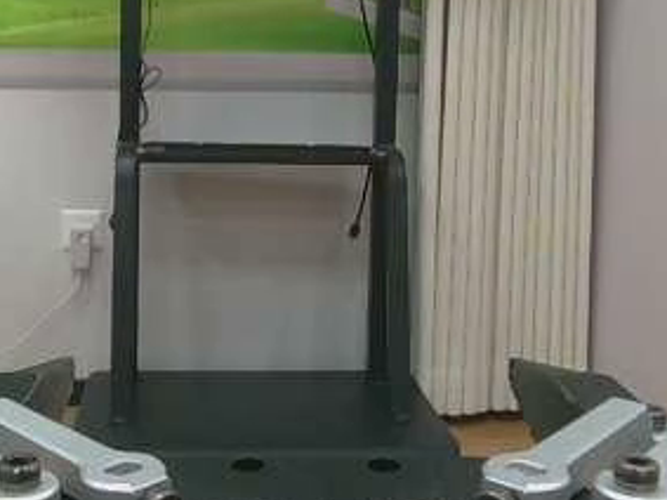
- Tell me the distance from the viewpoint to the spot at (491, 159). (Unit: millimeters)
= 1940
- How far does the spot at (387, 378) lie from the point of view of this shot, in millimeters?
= 1996
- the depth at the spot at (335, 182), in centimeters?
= 203.8
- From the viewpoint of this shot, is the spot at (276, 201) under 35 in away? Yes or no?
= No.
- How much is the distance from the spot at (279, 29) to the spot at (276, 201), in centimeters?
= 37.4
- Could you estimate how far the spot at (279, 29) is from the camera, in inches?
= 76.5
